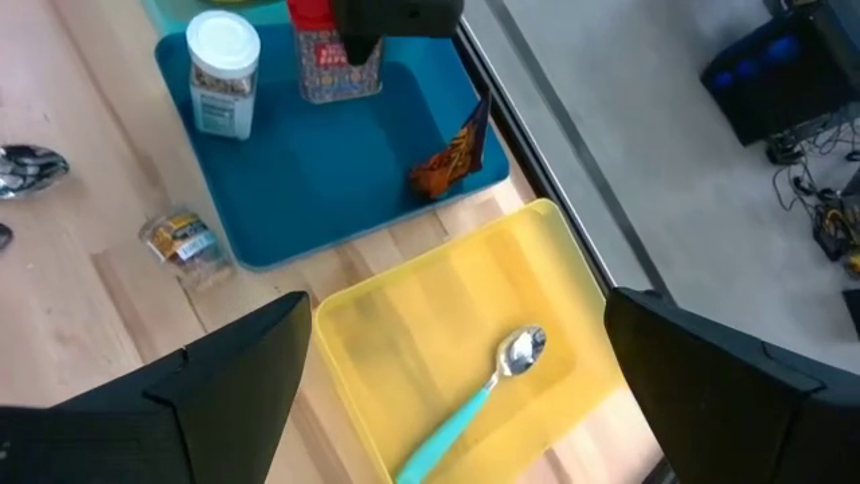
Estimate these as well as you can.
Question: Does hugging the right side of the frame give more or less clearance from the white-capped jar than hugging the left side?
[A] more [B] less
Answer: A

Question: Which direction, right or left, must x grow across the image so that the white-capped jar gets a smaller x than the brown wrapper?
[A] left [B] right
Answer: B

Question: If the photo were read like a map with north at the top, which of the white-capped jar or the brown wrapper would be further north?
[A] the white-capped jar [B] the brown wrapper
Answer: A

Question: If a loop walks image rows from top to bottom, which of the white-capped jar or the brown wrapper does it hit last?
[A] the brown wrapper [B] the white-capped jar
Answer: A

